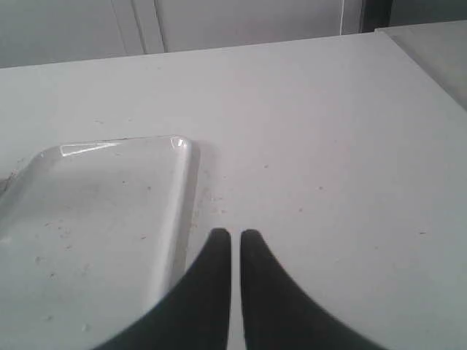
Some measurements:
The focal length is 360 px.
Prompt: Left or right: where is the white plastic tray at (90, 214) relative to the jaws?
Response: left

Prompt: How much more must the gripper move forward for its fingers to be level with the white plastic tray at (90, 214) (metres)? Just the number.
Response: 0.227

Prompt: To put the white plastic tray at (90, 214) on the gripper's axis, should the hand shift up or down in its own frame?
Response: down

